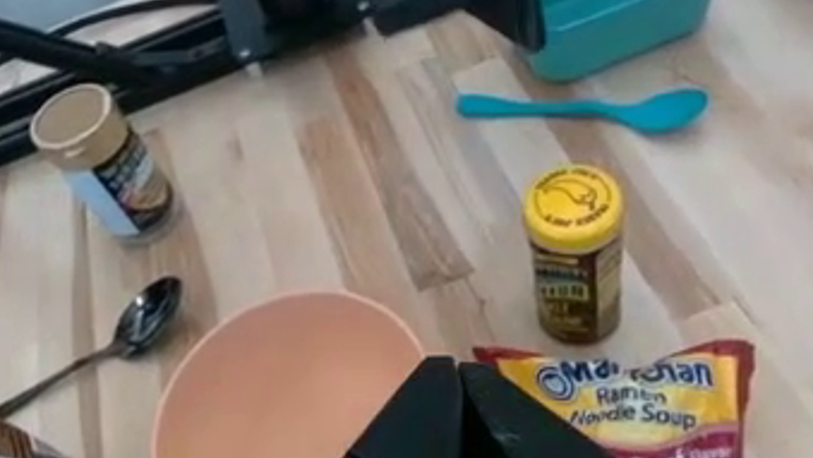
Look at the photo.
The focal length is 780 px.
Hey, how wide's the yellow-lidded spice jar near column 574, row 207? 4.5 centimetres
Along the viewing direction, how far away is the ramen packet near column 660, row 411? 36.2 centimetres
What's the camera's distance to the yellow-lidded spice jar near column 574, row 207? 38.1 centimetres
